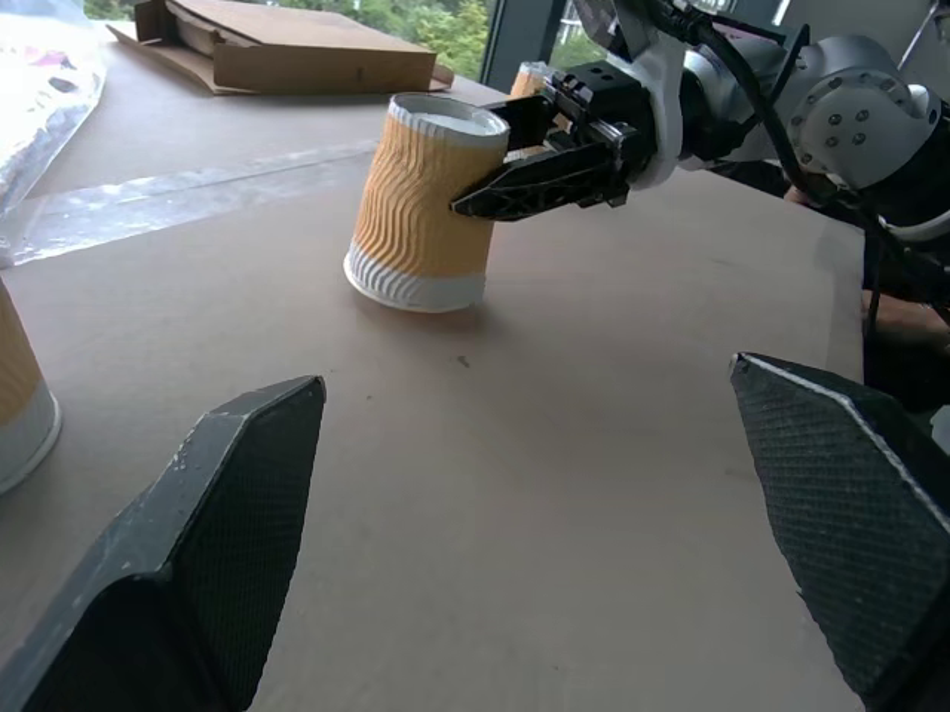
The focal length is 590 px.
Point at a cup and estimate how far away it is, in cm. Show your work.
Position in the image: (417, 258)
Edge pixels: (409, 308), (442, 99)
Apparent span = √((442 - 409)² + (308 - 99)²) = 212 px
Actual span ≈ 10.2 cm
Distance from the camera = focal length · actual span / apparent span = 590 · 10.2 / 212 = 28.4 cm
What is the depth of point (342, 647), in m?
0.15
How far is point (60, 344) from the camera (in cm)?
20.9
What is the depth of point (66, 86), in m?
0.40
